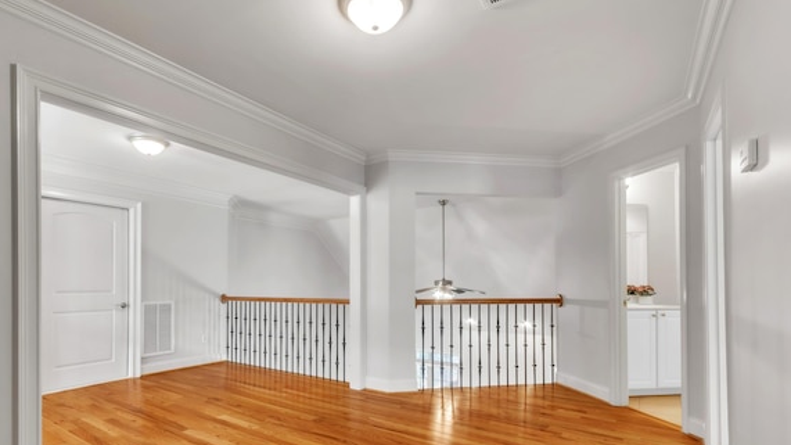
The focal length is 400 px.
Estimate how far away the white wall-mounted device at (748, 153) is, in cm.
148.7
